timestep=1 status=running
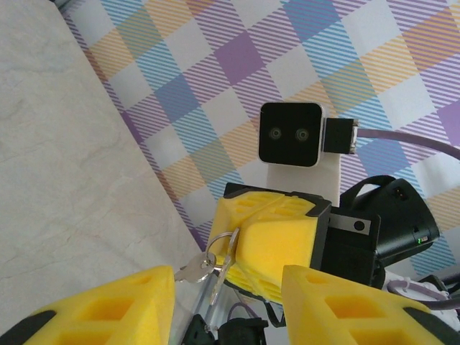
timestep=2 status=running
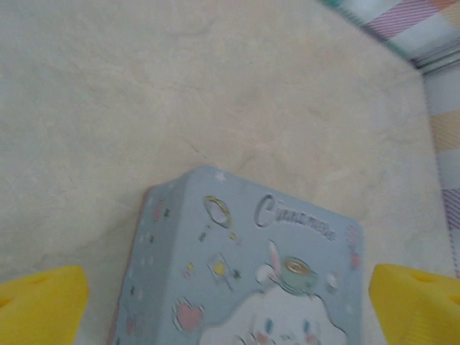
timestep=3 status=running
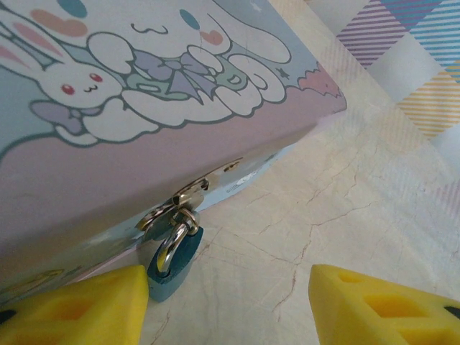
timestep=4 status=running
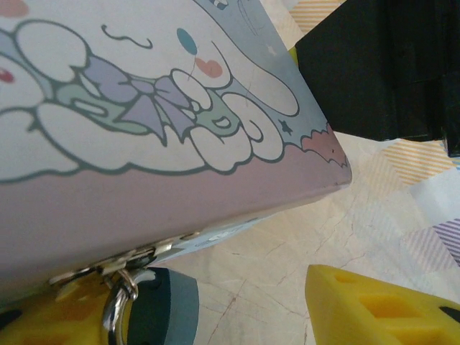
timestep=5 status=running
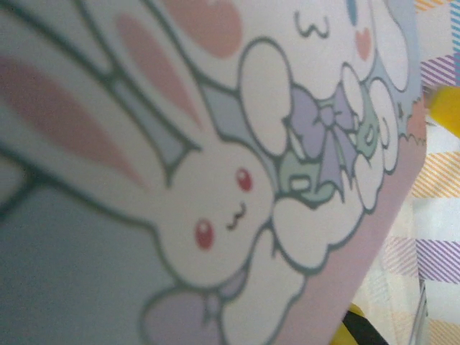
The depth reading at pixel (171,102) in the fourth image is 2.4 inches.
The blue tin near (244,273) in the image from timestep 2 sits 6.4 inches from the camera.
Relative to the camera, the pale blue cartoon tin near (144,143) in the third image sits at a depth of 2.0 inches.
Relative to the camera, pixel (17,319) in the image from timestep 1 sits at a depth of 11.4 inches.
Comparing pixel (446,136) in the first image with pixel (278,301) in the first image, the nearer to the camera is pixel (278,301) in the first image.
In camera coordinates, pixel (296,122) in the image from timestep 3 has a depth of 3.2 inches.
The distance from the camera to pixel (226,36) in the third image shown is 3.3 inches.
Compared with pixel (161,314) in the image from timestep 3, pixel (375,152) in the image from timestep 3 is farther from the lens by 8.0 inches.
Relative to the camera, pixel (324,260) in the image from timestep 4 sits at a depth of 8.1 inches.
